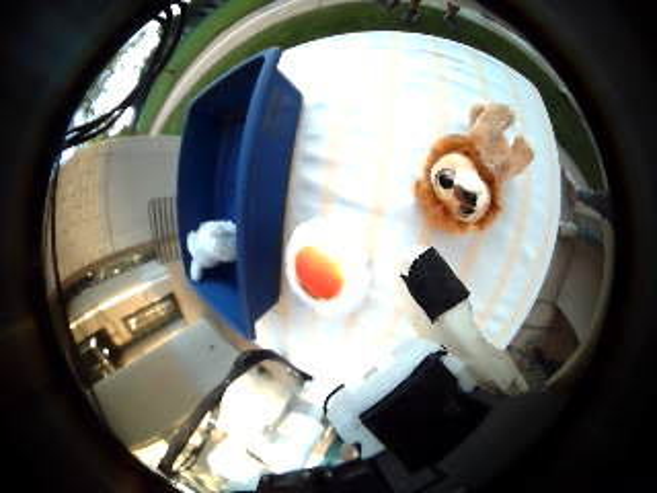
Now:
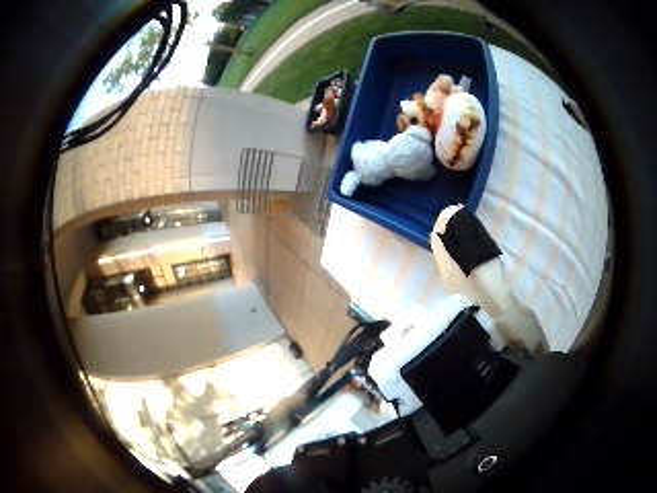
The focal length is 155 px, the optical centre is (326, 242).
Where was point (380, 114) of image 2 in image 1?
[209, 189]
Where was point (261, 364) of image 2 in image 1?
[240, 396]
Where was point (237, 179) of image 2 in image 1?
[150, 231]
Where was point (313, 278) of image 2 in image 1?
hidden
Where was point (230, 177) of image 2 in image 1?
[144, 230]
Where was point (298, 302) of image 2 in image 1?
hidden
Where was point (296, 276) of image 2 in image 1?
hidden
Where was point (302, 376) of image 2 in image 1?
[282, 397]
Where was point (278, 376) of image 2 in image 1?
[260, 403]
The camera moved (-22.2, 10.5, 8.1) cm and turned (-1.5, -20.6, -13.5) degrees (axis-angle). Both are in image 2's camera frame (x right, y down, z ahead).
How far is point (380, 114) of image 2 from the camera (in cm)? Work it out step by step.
Match in image 1: (209, 189)
Lens distortion: too large to triangulate
Depth by eye ~ 25.5 cm
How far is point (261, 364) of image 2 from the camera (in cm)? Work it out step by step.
Match in image 1: (240, 396)
Lens distortion: too large to triangulate
Depth by eye ~ 232.8 cm
